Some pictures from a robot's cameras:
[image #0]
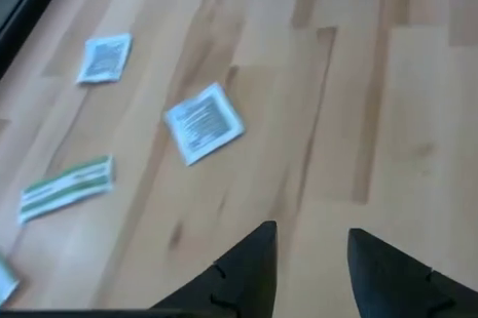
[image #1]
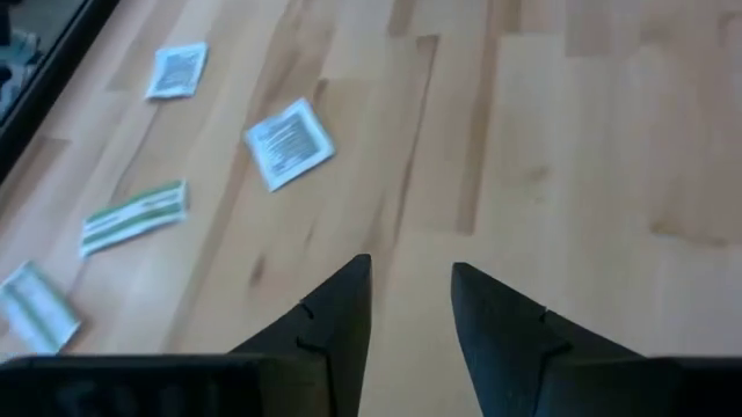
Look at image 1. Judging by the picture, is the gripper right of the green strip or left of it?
right
